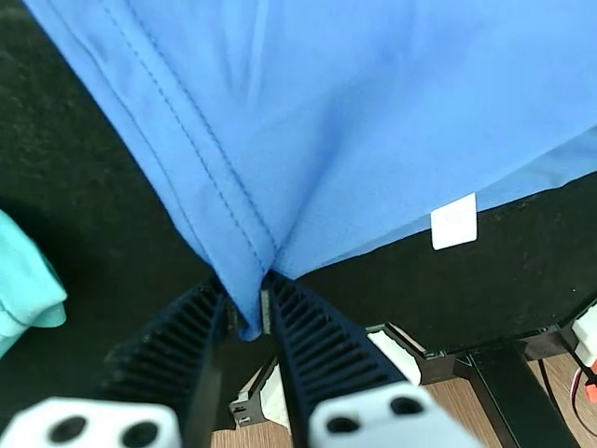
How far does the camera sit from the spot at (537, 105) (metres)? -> Estimated at 0.163 m.
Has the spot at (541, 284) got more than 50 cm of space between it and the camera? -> nope
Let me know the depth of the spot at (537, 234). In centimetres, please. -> It's about 23.5 cm away.
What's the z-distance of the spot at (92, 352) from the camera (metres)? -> Close to 0.246 m.
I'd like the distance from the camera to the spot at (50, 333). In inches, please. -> The camera is 9.2 in from the spot at (50, 333).
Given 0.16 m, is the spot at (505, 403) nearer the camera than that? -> nope
